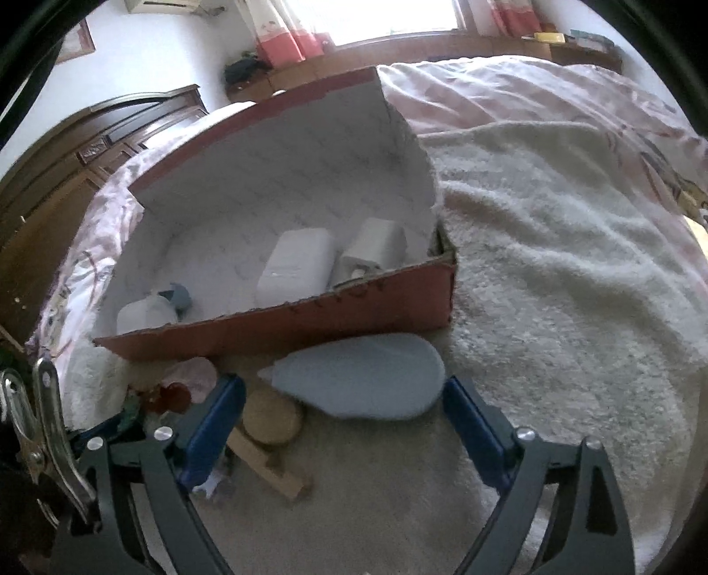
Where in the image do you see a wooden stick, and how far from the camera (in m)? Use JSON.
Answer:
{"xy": [270, 469], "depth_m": 0.111}

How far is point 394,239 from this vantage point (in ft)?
0.446

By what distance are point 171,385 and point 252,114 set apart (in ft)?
0.712

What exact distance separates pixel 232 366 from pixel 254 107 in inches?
7.68

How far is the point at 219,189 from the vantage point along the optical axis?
0.235 m

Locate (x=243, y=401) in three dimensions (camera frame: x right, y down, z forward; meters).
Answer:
(-0.042, 0.042, 0.104)

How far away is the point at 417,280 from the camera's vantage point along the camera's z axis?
9.6 centimetres

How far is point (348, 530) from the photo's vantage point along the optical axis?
0.092 meters

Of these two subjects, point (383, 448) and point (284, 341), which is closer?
point (383, 448)

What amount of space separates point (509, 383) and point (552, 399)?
25mm

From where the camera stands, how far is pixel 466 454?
0.317 ft

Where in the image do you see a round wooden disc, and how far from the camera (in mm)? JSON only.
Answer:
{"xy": [272, 416], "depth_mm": 124}

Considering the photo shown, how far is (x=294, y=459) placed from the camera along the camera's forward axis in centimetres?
11.8

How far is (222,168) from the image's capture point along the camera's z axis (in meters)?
0.214

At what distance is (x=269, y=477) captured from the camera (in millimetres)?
107

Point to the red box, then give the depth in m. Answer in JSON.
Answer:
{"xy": [309, 322], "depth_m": 0.117}

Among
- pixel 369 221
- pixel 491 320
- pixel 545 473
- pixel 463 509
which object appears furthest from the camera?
pixel 369 221

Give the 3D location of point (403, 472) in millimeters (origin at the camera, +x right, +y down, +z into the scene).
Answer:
(27, 75, 101)

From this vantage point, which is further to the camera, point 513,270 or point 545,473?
point 513,270

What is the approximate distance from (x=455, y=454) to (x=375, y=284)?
8.2 cm
